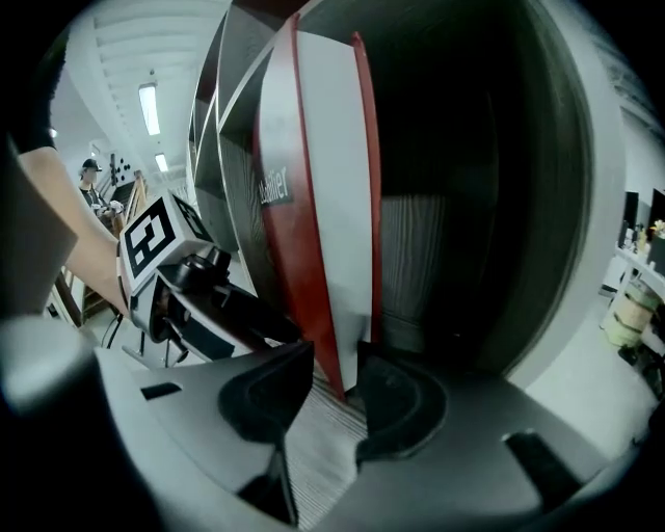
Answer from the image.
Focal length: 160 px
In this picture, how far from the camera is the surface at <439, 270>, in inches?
6.4
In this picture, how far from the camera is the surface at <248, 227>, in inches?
7.3
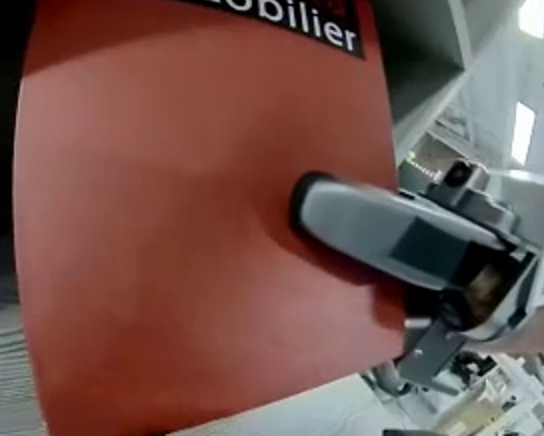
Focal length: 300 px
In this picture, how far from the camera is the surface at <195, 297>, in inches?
4.2
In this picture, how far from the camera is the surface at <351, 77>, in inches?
5.7
